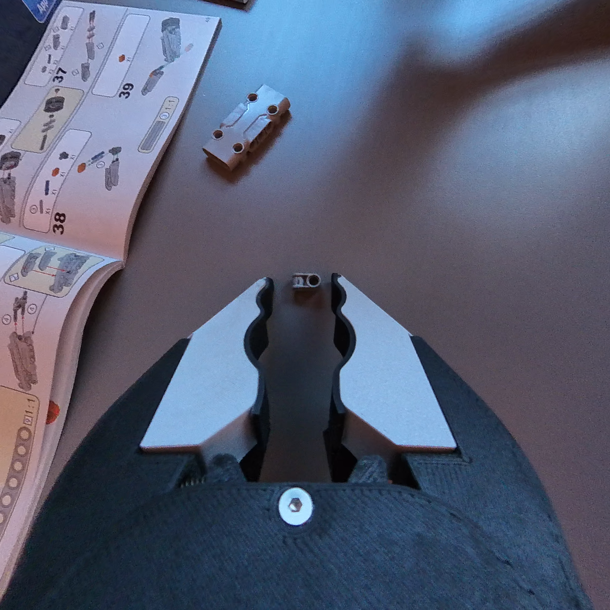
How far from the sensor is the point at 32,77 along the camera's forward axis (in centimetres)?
19.8

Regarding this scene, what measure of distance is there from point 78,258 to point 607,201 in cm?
28.5

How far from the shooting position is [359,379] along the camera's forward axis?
7.9cm

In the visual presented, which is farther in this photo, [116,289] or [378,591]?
[116,289]

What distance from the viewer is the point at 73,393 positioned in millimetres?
151

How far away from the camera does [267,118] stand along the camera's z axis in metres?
0.172

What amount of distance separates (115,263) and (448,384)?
171mm

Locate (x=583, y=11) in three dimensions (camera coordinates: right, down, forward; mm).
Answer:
(174, -184, 182)

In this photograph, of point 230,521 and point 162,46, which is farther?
point 162,46

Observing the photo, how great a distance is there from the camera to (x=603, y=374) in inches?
5.35

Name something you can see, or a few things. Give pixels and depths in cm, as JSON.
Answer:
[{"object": "open instruction booklet", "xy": [73, 141], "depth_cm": 17.9}, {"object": "grey table", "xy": [444, 260], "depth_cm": 15.4}]

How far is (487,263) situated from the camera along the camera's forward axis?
15.2 cm

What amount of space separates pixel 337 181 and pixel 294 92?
7.0cm

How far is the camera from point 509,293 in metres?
0.148

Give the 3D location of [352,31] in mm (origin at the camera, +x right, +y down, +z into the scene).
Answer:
(31, -180, 191)

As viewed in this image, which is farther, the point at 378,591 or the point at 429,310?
the point at 429,310

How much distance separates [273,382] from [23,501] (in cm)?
13.3

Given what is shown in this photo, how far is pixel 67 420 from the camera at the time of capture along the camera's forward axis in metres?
0.148
